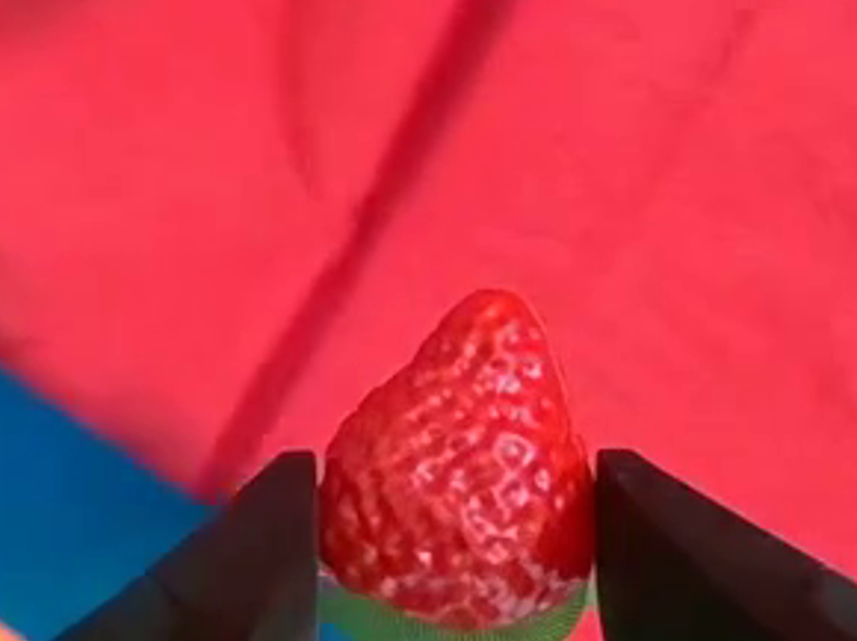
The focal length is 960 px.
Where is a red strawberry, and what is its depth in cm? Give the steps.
Position in the image: (459, 485)
Endpoints: (408, 368), (494, 626)
Apparent span = √((494 - 408)² + (626 - 368)²) = 272 px
Physical span ≈ 2.7 cm
Distance = focal length × physical span / apparent span = 960 × 2.7 / 272 = 9.5 cm
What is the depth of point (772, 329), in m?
0.192
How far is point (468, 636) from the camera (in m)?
0.097
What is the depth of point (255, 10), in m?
0.196
